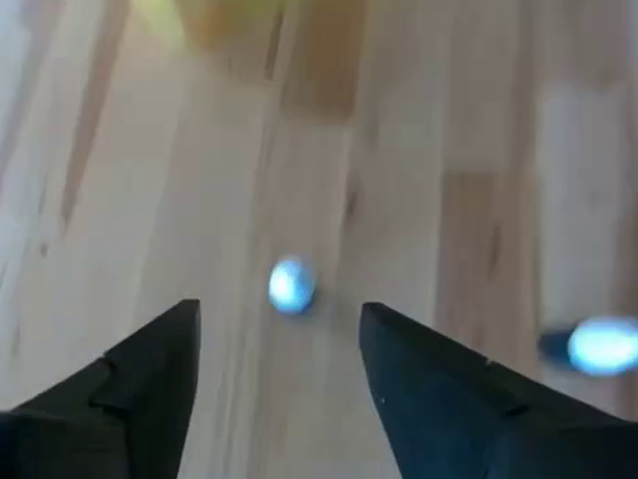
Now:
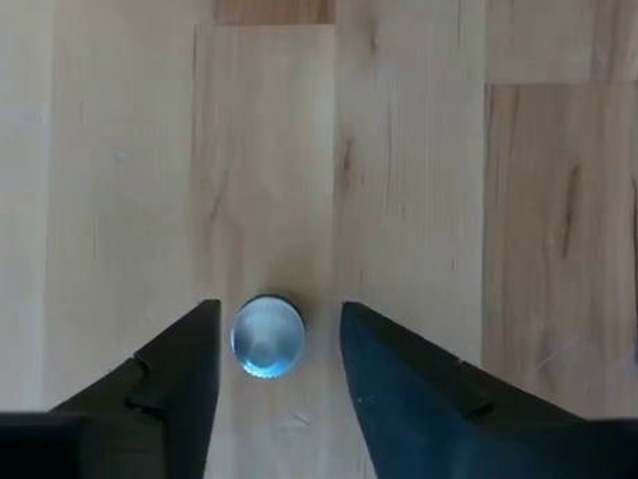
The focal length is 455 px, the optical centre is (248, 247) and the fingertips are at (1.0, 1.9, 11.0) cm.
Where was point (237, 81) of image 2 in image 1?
[288, 151]
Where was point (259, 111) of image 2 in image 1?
[300, 169]
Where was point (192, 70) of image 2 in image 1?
[261, 142]
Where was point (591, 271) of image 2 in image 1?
[508, 290]
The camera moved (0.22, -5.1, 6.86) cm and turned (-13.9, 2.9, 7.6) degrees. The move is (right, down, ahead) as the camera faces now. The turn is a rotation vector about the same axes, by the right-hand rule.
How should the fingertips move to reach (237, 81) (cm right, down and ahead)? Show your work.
In image 1: (288, 151)
Lens distortion: small
With the camera's turn undone = (288, 151) rotated by (13.9, -2.9, -7.6) degrees = (245, 24)
Shift in y = 24 − 81 = -57 px
Pixels from centre = 24 − 247 = -223 px
Depth = (focal length × move down − pixels from centre × move ahead) ÷ shift = (455 × (-5.1) − (-223) × 6.86) ÷ (-57) = (-2320.5 − (-1529.78)) ÷ (-57) = -790.72 ÷ (-57) = 13.9 cm
Right of the camera = (x − centre x) × depth ÷ focal length = (237 − 248) × 13.9 ÷ 455 = -0.3 cm
Down from the camera = (y − centre y) × depth ÷ focal length = (81 − 247) × 13.9 ÷ 455 = -5.1 cm
Offset = (right, down, depth) − fingertips = (-0.3, -5.1, 13.9) − (1.0, 1.9, 11.0) = (-1.3, -7.0, 2.9) cm
Between the fingers? no
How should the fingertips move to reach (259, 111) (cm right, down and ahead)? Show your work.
In image 1: (300, 169)
Lens distortion: small
With the camera's turn undone = (300, 169) rotated by (13.9, -2.9, -7.6) degrees = (261, 44)
Shift in y = 44 − 111 = -67 px
Pixels from centre = 44 − 247 = -203 px
Depth = (focal length × move down − pixels from centre × move ahead) ÷ shift = (455 × (-5.1) − (-203) × 6.86) ÷ (-67) = (-2320.5 − (-1392.58)) ÷ (-67) = -927.92 ÷ (-67) = 13.8 cm
Right of the camera = (x − centre x) × depth ÷ focal length = (259 − 248) × 13.8 ÷ 455 = 0.3 cm
Down from the camera = (y − centre y) × depth ÷ focal length = (111 − 247) × 13.8 ÷ 455 = -4.1 cm
Offset = (right, down, depth) − fingertips = (0.3, -4.1, 13.8) − (1.0, 1.9, 11.0) = (-0.7, -6.0, 2.8) cm
Between the fingers? no
